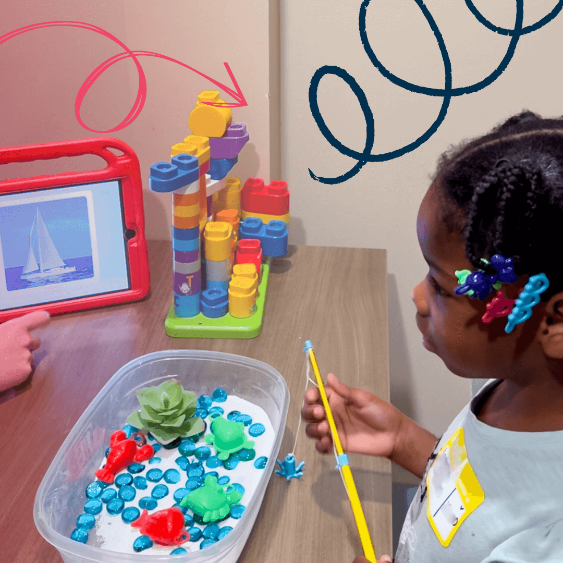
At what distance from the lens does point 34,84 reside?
1015mm

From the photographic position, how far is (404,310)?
1232 mm

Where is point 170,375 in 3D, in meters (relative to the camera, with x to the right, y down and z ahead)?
(-0.13, 0.11, 0.72)

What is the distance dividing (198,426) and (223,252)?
0.26m

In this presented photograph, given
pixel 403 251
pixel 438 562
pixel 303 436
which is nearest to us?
pixel 438 562

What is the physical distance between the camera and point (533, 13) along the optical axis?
0.99 metres

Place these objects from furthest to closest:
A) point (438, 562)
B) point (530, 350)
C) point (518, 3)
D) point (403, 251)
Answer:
point (403, 251)
point (518, 3)
point (438, 562)
point (530, 350)

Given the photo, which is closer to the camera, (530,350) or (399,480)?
(530,350)

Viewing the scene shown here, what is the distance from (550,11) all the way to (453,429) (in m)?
0.76

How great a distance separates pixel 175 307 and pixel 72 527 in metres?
0.34

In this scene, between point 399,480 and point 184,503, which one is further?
point 399,480

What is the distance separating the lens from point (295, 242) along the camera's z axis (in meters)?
1.19

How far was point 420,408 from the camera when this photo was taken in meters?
1.29

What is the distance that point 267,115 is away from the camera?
1006mm

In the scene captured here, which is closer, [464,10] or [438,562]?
[438,562]

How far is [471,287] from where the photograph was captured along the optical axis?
0.38 meters

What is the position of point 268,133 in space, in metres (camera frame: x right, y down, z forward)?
(-0.02, -0.25, 1.02)

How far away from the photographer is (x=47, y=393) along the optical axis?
0.71 m

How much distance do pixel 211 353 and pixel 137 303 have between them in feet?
0.73

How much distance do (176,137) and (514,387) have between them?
73cm

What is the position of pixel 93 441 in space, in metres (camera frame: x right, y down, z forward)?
(-0.19, 0.16, 0.62)

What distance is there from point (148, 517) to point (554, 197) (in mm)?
416

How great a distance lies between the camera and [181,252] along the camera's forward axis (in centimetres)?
79
